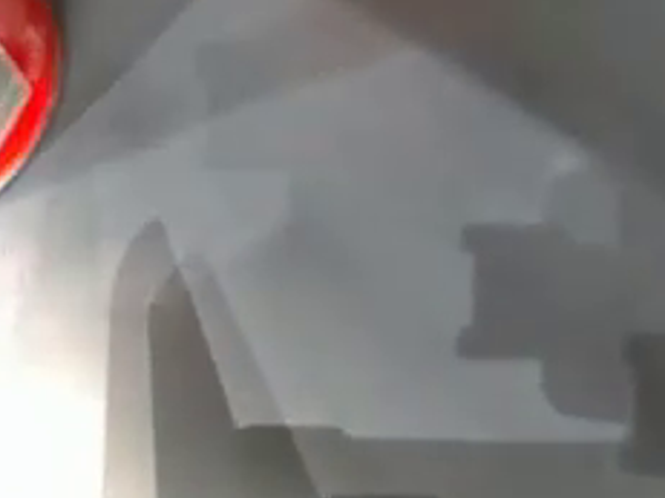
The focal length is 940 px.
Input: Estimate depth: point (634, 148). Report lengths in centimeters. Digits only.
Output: 18.5
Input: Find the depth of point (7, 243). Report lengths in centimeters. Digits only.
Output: 18.3
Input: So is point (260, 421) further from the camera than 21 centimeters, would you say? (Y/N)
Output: N
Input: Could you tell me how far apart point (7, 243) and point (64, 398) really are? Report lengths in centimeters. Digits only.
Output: 3.4
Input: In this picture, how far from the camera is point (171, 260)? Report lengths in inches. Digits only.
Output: 7.1
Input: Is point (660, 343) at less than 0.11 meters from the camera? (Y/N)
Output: N
